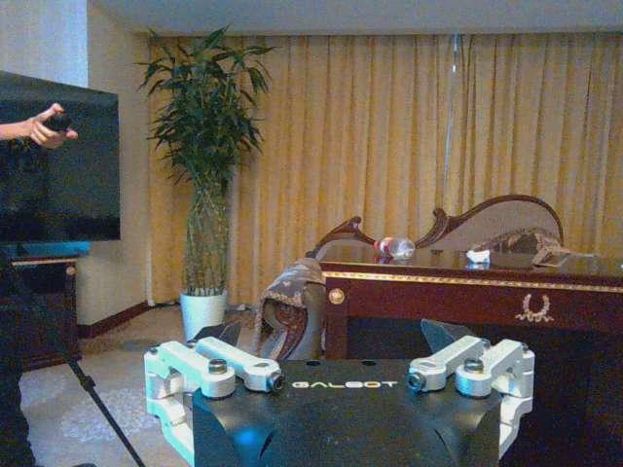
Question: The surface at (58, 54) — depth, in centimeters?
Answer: about 248.7 cm

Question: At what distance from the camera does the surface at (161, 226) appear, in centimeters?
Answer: about 329.3 cm

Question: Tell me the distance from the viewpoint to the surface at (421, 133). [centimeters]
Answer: about 303.6 cm

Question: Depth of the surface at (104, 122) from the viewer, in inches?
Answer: about 93.8 in

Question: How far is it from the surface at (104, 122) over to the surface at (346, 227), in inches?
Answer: about 66.2 in

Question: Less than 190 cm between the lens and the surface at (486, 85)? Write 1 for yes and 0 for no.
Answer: 0

